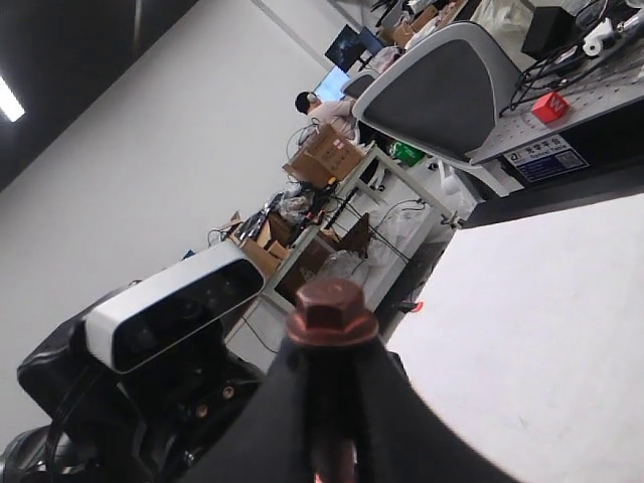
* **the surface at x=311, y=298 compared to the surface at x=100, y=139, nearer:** The surface at x=311, y=298
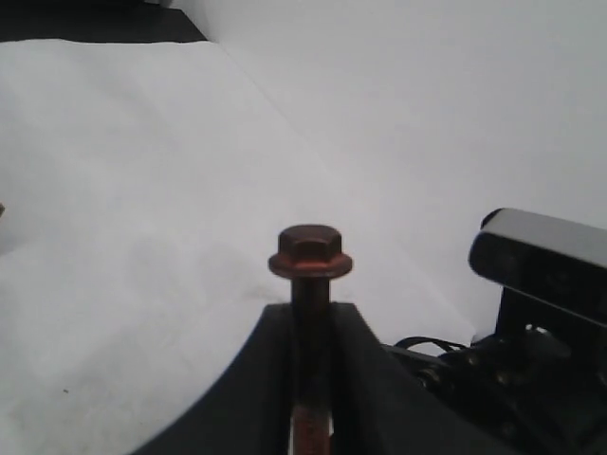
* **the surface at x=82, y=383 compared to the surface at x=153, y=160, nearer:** The surface at x=82, y=383
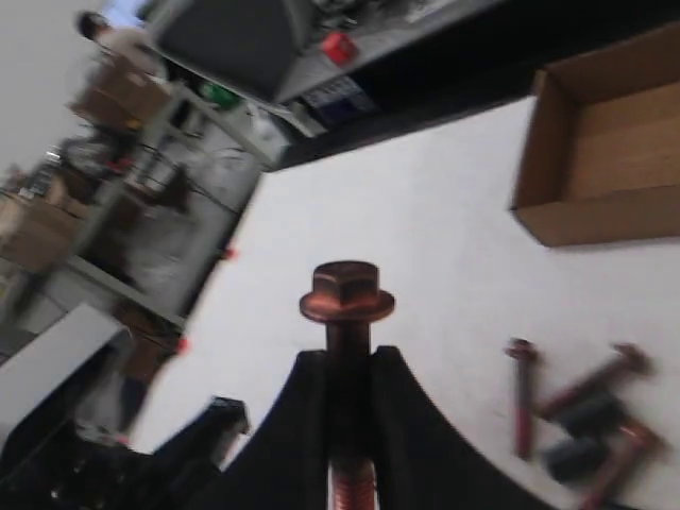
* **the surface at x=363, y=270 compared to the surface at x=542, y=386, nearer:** The surface at x=363, y=270
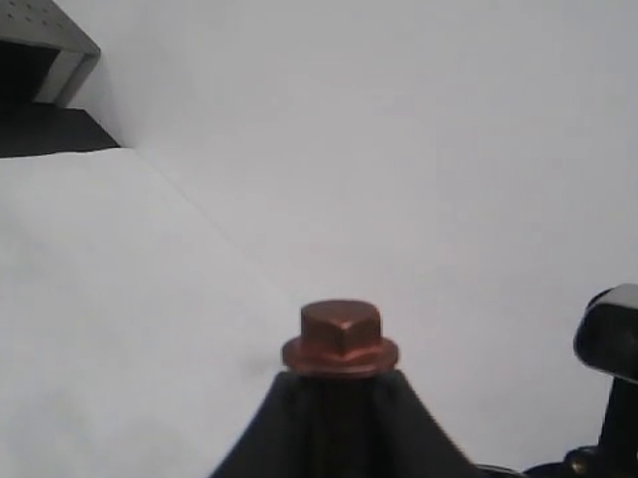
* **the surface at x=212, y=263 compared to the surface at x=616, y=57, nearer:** The surface at x=616, y=57
